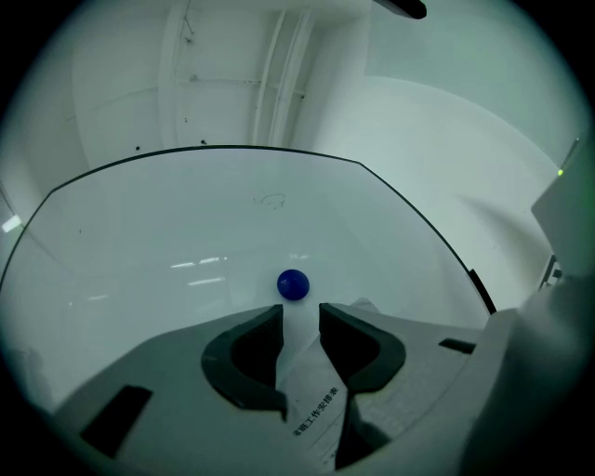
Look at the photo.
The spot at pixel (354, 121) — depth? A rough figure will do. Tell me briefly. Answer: Around 96 cm.
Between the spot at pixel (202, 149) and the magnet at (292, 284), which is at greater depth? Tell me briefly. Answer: The spot at pixel (202, 149), by depth.
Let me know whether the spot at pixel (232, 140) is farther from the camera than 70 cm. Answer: Yes
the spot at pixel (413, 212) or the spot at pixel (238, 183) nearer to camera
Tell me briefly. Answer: The spot at pixel (238, 183), I think.
